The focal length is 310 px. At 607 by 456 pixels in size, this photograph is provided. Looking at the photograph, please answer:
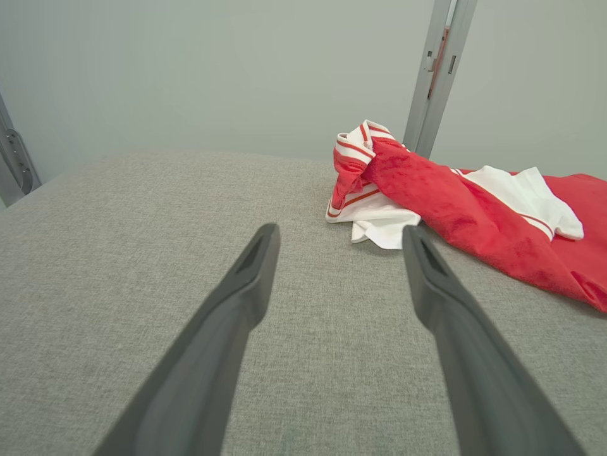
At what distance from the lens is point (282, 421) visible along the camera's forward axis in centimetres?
16.9

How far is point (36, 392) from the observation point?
7.03 inches

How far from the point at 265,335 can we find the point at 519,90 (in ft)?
2.386

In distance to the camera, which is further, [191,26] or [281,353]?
[191,26]

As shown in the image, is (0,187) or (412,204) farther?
(0,187)

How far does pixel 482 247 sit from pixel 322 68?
525 millimetres

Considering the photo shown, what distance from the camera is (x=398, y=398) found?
0.583ft

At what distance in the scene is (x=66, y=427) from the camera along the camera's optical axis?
166mm

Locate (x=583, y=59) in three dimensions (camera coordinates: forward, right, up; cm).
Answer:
(55.3, 57.3, 34.6)

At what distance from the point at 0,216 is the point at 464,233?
0.449m

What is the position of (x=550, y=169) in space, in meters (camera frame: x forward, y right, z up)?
(0.696, 0.607, 0.144)

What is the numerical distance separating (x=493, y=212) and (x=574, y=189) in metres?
0.142

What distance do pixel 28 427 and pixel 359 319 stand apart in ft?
0.632

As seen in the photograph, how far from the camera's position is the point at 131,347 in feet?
0.654

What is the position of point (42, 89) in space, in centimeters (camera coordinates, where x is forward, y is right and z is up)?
(72.5, -60.0, 31.8)

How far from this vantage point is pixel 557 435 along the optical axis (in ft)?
0.154

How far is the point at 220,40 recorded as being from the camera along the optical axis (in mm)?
624

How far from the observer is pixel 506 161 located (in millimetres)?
698

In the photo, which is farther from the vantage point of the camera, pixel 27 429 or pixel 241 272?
pixel 27 429

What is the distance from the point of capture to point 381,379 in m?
0.186

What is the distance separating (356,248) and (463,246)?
9.6 cm

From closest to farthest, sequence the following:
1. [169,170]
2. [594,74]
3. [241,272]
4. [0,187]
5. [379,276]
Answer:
[241,272] → [379,276] → [169,170] → [594,74] → [0,187]

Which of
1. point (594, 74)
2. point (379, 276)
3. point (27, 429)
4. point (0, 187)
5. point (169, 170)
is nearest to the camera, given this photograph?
point (27, 429)
